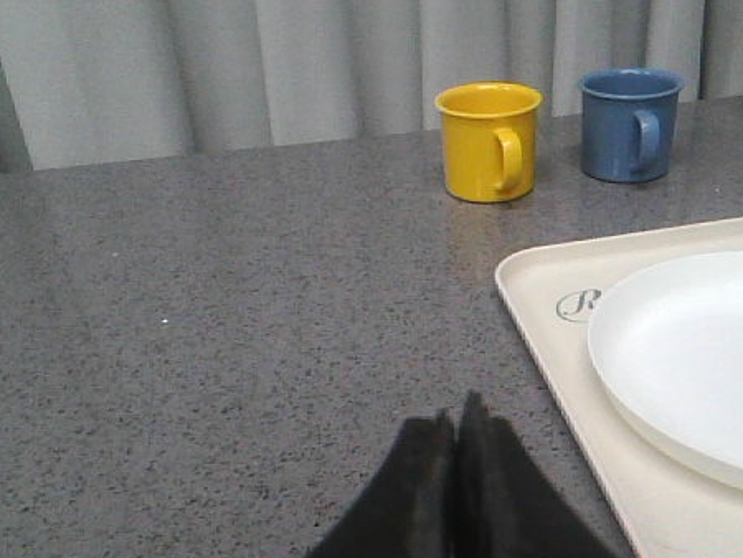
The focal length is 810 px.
[request] I'm about to grab the yellow mug seen at <486, 114>. How wide is it?
[reply] roughly 66 mm
[request] Need depth of the yellow mug seen at <486, 114> from the camera.
[reply] roughly 551 mm
